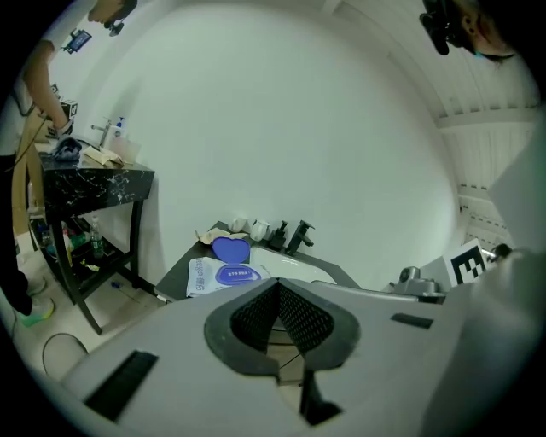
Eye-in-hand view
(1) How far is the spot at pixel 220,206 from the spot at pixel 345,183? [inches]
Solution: 26.4 in.
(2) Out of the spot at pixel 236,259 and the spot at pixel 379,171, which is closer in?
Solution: The spot at pixel 236,259.
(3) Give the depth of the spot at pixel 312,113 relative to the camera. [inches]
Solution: 21.4 in.
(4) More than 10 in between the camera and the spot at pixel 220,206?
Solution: Yep.
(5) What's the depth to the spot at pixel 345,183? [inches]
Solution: 25.5 in.
